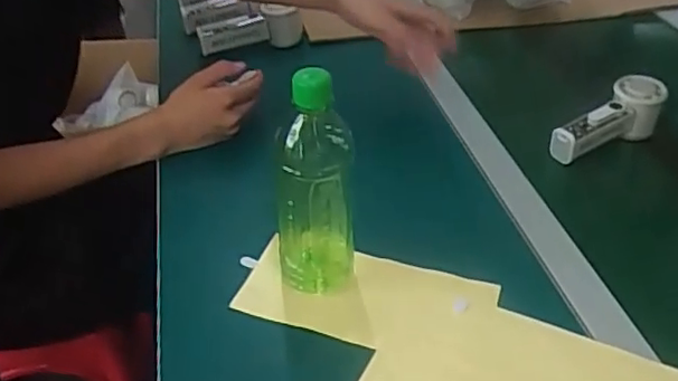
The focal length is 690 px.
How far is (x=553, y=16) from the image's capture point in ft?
3.734

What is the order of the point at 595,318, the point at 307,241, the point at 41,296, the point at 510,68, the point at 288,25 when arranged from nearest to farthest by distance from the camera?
the point at 307,241 < the point at 595,318 < the point at 41,296 < the point at 288,25 < the point at 510,68

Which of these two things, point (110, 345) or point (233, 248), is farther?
point (110, 345)

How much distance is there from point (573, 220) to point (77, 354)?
2.406ft

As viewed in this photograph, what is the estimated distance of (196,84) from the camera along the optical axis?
74.7cm

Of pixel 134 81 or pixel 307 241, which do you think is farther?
pixel 134 81

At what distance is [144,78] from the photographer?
154.6cm

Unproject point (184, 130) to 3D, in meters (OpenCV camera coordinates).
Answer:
(-0.173, -0.067, 0.762)

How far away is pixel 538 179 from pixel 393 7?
0.864 ft

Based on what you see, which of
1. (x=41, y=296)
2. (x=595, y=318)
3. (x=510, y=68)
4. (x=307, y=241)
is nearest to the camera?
(x=307, y=241)

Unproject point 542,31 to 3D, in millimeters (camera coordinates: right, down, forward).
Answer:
(326, -256, 1116)

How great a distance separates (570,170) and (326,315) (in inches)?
14.62

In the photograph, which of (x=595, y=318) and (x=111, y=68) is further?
(x=111, y=68)

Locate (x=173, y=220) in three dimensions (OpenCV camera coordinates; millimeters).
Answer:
(-168, 31, 698)

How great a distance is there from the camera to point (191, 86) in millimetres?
745

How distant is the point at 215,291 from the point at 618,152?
489 millimetres

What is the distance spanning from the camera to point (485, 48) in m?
1.131

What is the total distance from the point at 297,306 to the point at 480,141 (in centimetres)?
33.6

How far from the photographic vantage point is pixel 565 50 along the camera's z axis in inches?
46.09

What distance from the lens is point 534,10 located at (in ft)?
3.719

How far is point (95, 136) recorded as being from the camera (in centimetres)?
74.1

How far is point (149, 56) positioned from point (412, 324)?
3.581 feet

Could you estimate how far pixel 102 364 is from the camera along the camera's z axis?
1.039m
